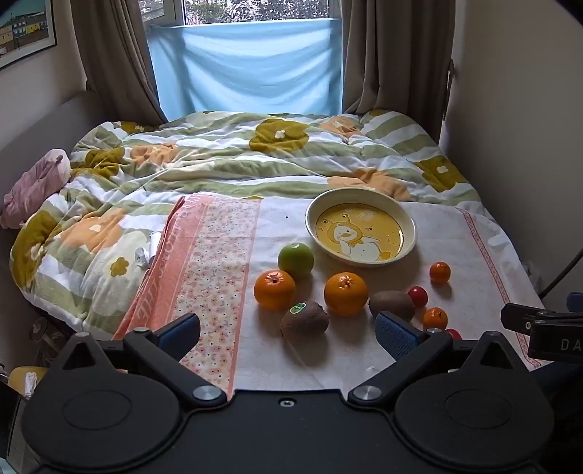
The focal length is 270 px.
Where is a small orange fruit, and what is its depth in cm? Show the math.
Pixel: (345, 290)
Opposite edges: (328, 279), (362, 306)
Size in the image = √((362 - 328)² + (306 - 279)²) = 43 px
Physical size ≈ 5.8 cm
Depth = focal length × physical size / size in the image = 270 × 5.8 / 43 = 36.4 cm
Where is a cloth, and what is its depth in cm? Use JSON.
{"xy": [397, 45], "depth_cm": 95.3}
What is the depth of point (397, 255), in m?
0.43
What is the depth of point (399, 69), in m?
1.05
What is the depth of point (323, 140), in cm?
98.8
